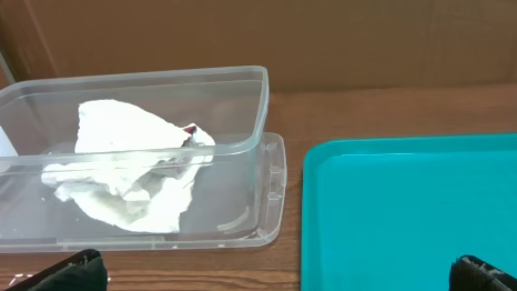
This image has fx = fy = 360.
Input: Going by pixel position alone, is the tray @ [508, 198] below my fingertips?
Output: No.
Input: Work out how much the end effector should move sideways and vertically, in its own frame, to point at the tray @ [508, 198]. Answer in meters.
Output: It's 0.223 m right and 0.129 m down.
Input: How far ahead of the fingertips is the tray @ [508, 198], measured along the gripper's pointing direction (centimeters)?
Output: Around 21.8 cm to go.
